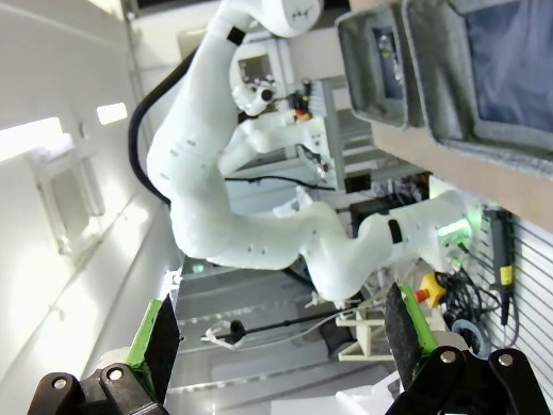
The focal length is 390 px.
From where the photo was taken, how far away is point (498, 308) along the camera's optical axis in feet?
2.53

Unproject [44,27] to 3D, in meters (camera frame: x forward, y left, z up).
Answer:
(2.558, 1.893, 1.475)

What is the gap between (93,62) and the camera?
3678mm

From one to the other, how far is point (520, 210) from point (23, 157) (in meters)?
2.61

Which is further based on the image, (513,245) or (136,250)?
(136,250)

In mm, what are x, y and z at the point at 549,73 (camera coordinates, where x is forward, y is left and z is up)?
(344, -309, 148)

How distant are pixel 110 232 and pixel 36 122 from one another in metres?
1.28

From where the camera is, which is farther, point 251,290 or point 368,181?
point 251,290

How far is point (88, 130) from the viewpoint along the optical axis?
3.31m

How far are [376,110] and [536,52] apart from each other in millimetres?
510

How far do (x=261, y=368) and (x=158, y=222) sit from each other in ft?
7.61

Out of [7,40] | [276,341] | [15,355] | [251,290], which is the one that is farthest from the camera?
[251,290]

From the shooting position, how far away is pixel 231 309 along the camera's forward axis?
4885mm

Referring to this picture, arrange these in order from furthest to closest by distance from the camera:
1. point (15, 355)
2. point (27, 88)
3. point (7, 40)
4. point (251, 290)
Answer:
point (251, 290)
point (27, 88)
point (7, 40)
point (15, 355)

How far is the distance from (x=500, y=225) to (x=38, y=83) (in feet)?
9.83

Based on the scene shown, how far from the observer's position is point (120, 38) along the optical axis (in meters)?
4.75

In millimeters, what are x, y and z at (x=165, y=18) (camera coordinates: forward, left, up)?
(5320, 1672, 2880)

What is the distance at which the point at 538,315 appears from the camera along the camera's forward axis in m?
0.63

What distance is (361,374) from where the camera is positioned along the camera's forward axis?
3.92 meters

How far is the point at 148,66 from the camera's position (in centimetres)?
544.9

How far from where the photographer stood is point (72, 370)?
2.15 metres

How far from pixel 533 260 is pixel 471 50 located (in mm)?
421

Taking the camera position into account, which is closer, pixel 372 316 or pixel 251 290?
pixel 372 316
